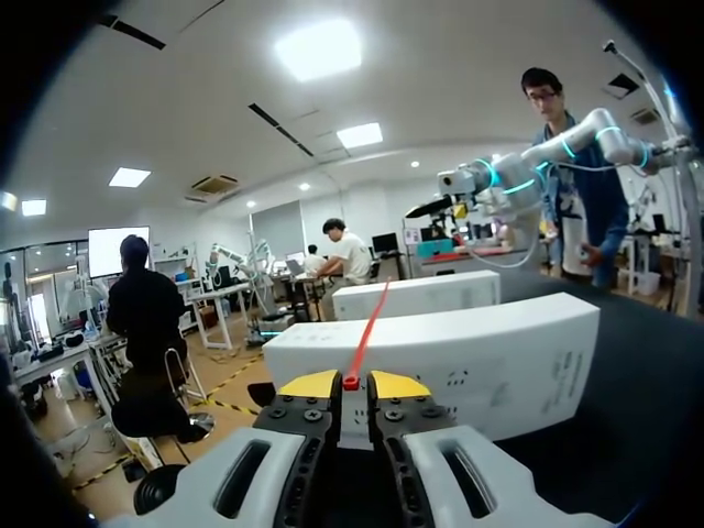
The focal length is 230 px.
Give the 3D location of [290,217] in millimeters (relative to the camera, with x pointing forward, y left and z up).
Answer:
(5602, 1668, 1381)

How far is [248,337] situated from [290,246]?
339.0 cm

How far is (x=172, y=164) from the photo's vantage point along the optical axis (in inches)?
85.61

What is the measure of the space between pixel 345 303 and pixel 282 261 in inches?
225.79

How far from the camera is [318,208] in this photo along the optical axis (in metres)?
5.443

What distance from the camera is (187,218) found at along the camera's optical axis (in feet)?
12.966

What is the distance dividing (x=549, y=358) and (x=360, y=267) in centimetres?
230.1

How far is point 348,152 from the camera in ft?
11.520

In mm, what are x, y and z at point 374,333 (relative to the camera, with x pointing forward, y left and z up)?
(173, -13, -47)

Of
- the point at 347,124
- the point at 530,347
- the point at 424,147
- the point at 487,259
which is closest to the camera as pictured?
the point at 530,347

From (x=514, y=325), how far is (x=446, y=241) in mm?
1965

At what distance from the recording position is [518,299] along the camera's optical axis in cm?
49.2

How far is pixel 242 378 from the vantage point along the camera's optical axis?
1.797 metres

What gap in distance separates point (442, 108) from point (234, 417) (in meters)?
3.882

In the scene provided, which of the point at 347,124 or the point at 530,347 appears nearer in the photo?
the point at 530,347

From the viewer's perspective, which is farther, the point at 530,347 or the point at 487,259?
the point at 487,259

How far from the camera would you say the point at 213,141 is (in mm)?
2137

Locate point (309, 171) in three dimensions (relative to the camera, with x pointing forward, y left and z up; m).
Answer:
(3.841, 0.851, 1.809)

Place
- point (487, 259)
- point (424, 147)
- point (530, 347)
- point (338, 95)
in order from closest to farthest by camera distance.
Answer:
point (530, 347)
point (487, 259)
point (338, 95)
point (424, 147)

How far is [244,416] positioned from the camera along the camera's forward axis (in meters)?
1.239

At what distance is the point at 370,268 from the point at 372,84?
6.580 feet

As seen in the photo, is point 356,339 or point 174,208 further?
point 174,208

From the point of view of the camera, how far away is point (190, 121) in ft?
5.205
